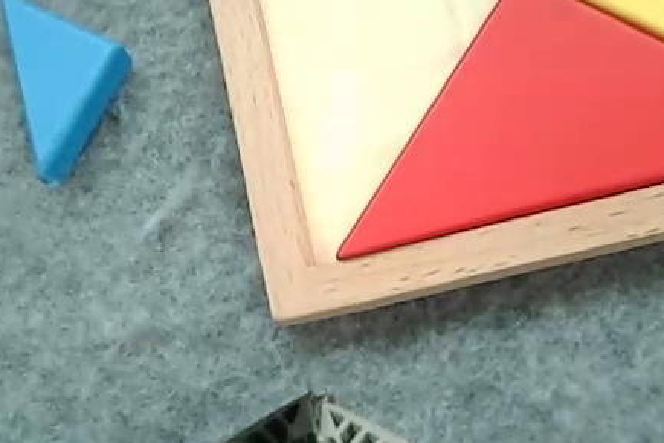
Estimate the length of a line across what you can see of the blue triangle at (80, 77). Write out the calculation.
Actual size ~ 2.4 cm
Endpoints: (19, 90), (131, 67)
Size in the image = sqrt((131 - 19)**2 + (90 - 67)**2) = 114 px
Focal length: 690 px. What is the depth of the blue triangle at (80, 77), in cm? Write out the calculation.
Depth = focal length * actual size / size in the image = 690 * 2.4 / 114 = 14.5 cm
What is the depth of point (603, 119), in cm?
13.0
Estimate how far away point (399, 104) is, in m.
0.144
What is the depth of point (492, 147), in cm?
13.3
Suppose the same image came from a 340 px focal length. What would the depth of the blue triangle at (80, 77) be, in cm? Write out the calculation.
Depth = focal length * actual size / size in the image = 340 * 2.4 / 114 = 7.2 cm
